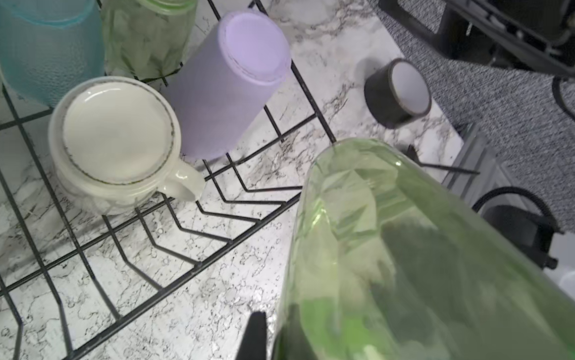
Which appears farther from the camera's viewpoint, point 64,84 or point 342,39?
point 342,39

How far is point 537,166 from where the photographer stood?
0.64 m

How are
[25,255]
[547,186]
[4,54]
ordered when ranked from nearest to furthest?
[4,54], [25,255], [547,186]

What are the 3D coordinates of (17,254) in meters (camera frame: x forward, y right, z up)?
(0.260, -0.214, -0.054)

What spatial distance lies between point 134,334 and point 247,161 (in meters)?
0.19

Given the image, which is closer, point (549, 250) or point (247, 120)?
point (247, 120)

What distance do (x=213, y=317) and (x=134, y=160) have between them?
0.584 ft

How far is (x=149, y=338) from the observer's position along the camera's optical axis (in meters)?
0.30

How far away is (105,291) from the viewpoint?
287 mm

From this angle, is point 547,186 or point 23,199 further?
point 547,186

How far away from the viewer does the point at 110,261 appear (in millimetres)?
294

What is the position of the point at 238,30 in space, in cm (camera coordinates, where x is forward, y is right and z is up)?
(22.3, -3.4, 9.9)

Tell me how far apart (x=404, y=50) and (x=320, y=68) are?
0.28m

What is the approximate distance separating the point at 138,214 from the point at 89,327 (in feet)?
0.30

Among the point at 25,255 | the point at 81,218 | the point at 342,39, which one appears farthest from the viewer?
the point at 342,39

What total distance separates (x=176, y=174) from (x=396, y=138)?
1.271 feet

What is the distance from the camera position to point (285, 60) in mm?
241

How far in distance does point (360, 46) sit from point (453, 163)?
0.25 m

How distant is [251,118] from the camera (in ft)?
0.89

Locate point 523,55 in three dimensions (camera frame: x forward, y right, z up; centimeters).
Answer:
(18.2, 12.8, 6.4)

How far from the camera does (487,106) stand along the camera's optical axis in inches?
24.98

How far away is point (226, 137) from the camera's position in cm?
29.1

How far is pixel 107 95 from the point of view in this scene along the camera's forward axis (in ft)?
0.70
